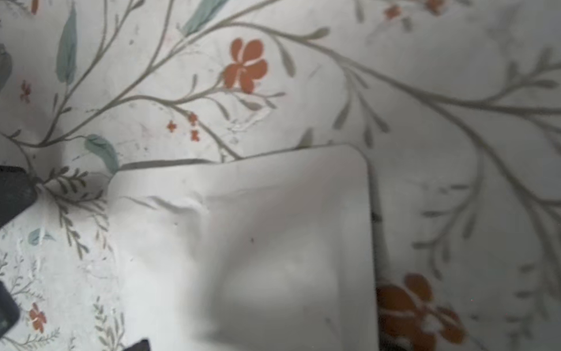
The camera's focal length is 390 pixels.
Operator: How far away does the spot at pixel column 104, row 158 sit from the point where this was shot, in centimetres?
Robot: I'd say 15.0 cm.
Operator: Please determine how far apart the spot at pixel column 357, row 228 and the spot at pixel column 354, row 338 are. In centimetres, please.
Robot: Somewhere around 2.7 cm.
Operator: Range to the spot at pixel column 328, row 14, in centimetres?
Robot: 9.7 cm from the camera.
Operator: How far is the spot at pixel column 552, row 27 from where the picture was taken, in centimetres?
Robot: The spot at pixel column 552, row 27 sits about 7.5 cm away.
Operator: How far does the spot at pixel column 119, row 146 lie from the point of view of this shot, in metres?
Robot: Around 0.144 m.
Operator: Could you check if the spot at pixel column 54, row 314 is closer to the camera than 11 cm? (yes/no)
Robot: no
